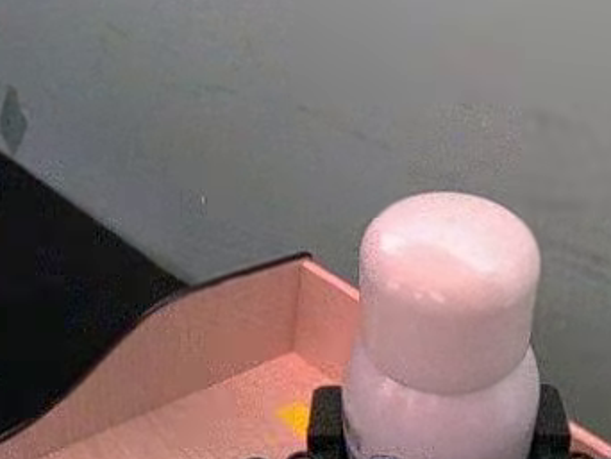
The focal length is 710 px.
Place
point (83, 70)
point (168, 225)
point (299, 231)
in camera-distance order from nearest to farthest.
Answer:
point (299, 231) < point (168, 225) < point (83, 70)

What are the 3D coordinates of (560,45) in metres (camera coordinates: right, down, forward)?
(0.118, -0.085, 0.309)

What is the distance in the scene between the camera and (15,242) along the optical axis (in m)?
0.65

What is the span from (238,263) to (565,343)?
0.27 metres

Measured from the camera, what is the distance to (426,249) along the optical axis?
11.9 cm

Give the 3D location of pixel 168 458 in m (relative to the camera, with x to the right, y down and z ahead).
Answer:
(-0.055, 0.094, 0.304)

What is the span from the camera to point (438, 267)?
0.383 ft

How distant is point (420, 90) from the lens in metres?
0.38

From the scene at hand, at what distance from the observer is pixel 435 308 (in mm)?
116

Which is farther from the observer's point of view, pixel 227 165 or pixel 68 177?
pixel 68 177

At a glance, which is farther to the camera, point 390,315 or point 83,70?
point 83,70

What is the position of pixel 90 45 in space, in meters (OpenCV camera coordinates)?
(-0.186, -0.163, 0.639)

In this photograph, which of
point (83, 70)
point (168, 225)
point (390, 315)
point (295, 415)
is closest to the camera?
point (390, 315)

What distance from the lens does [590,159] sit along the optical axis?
0.31m

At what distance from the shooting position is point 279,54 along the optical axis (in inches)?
17.93

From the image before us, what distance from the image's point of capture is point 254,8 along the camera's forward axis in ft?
1.52

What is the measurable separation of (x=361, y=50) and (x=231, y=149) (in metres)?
0.15

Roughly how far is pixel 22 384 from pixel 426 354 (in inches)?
16.28

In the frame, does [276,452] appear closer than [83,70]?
Yes

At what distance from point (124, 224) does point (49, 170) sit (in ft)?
0.48

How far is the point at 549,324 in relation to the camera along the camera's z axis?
13.84 inches

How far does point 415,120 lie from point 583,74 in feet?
0.34
